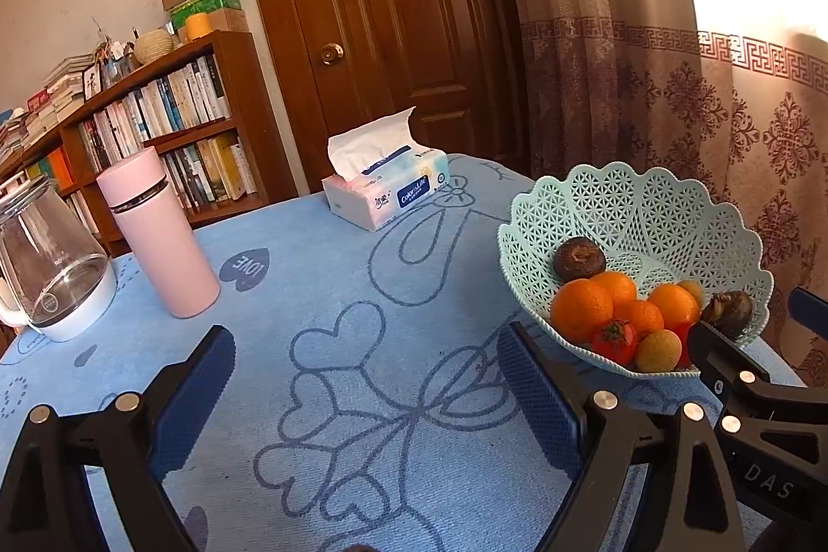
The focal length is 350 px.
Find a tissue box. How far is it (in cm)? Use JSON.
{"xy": [396, 183], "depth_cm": 37.7}
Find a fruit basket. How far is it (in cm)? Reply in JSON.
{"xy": [657, 227], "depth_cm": 23.2}
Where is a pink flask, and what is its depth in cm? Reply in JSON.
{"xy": [144, 204], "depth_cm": 26.2}
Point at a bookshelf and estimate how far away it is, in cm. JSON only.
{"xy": [233, 53], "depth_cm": 88.5}
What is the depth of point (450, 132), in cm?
112.8
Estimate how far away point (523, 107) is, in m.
1.06
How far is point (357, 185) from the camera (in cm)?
37.6
